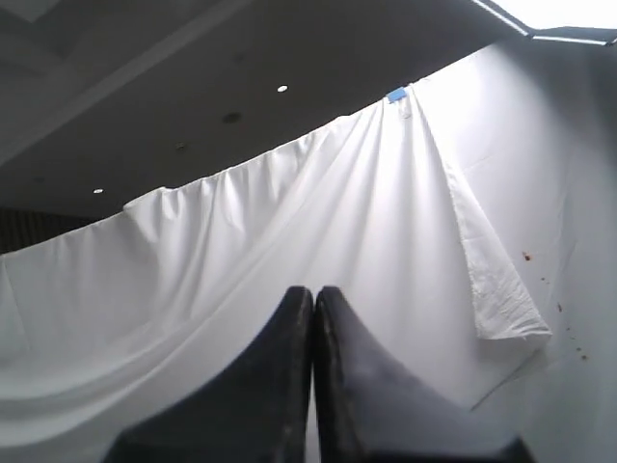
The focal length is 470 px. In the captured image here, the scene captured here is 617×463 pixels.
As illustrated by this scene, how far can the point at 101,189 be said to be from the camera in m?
3.584

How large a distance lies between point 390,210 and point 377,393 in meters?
1.203

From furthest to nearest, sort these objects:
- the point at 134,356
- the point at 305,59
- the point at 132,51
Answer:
the point at 305,59 > the point at 132,51 > the point at 134,356

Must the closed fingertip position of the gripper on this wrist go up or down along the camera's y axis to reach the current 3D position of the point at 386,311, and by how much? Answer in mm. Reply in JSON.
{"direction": "down", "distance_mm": 221}

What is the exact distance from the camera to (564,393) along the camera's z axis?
3.605 ft

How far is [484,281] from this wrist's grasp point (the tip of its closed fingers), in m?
1.114

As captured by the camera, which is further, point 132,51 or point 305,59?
point 305,59

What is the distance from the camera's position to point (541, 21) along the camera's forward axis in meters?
1.142

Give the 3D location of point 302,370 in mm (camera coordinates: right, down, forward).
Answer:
(-1, 25, 77)

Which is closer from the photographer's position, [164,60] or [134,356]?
[134,356]

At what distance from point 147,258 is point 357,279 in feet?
2.097

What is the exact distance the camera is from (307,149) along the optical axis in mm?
1352

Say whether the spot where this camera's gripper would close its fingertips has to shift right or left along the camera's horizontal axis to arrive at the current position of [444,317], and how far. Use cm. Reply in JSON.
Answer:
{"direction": "right", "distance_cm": 33.8}

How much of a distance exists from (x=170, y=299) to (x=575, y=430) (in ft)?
3.558

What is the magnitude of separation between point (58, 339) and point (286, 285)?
765 mm

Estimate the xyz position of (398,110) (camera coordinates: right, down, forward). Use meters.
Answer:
(0.247, -0.277, 1.289)

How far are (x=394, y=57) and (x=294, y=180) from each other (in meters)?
1.490

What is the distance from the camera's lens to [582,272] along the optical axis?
43.76 inches

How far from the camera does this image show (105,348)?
1.448 metres

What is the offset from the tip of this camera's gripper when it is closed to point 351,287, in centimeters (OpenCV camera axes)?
(11.5, 16.6, 114.0)

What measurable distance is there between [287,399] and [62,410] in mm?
1668

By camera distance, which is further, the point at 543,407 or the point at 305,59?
the point at 305,59

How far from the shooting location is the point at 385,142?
4.216 ft

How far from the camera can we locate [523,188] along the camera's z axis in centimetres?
117.1

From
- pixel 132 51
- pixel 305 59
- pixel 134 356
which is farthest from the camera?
pixel 305 59

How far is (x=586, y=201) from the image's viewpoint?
1123mm

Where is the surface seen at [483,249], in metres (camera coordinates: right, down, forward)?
(0.427, 0.089, 1.158)
